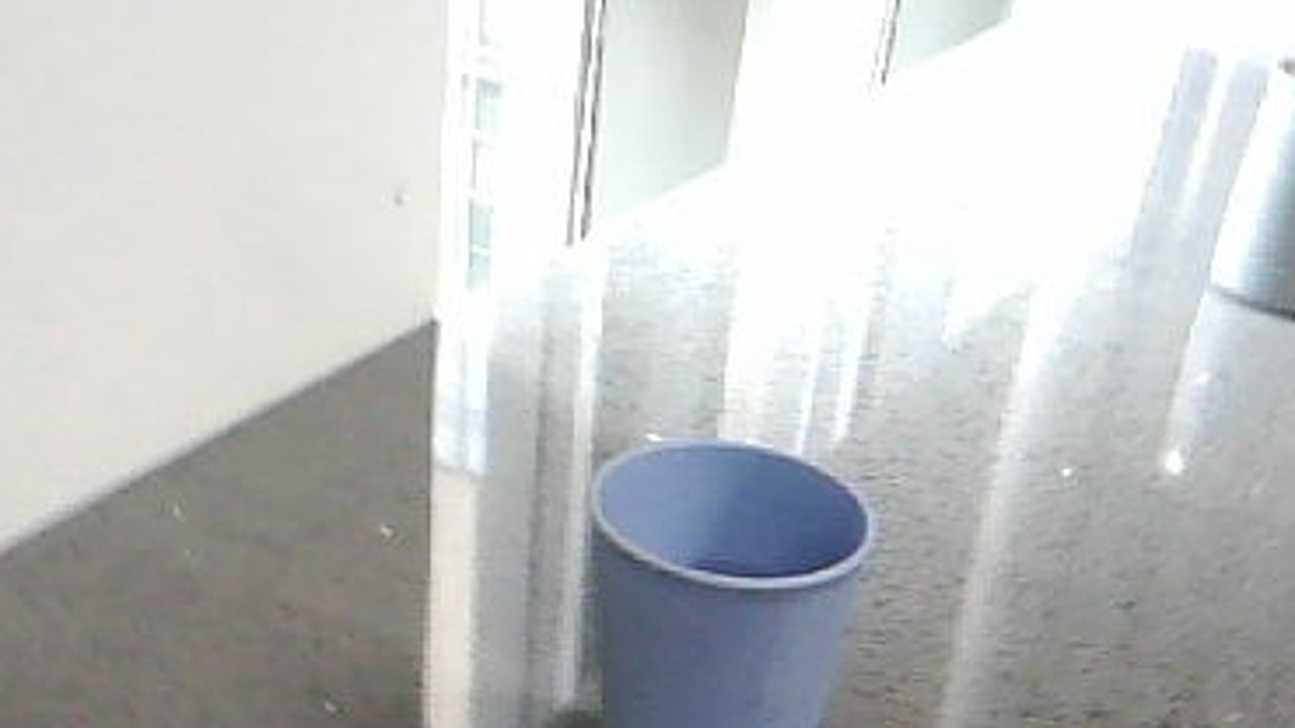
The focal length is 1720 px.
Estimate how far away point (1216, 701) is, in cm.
64.8
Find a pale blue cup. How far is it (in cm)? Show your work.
Location: (726, 547)
Endpoints: (600, 649), (841, 649)
Apparent span = 841 - 600 = 241 px
True span ≈ 6.9 cm
Distance from the camera = focal length · true span / apparent span = 1720 · 6.9 / 241 = 49.2 cm
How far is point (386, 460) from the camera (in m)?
0.696
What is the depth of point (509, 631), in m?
0.614
